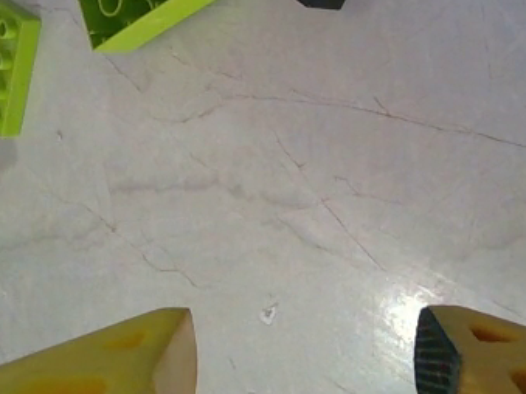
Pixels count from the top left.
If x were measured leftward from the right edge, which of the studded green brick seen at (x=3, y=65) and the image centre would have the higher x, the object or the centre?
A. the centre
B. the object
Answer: B
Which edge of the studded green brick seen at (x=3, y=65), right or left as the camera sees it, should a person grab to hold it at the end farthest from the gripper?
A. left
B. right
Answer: A
